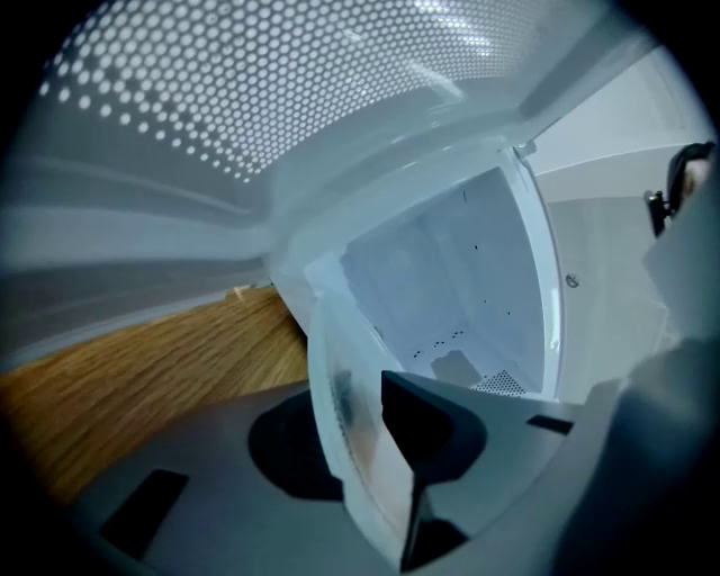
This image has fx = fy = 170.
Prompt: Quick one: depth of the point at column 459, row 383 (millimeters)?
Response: Approx. 242 mm.

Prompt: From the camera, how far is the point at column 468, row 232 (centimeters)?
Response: Approx. 20.7 cm.

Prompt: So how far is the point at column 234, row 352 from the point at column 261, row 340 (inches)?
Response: Approx. 1.0 in.

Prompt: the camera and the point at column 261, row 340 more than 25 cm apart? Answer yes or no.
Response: No.

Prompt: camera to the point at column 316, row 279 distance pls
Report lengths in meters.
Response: Approx. 0.131 m.

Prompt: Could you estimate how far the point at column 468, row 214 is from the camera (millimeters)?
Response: Approx. 175 mm.

